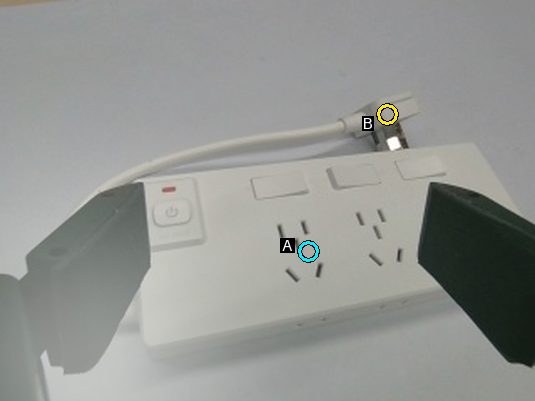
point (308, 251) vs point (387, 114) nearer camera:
point (308, 251)
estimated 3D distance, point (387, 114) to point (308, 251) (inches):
4
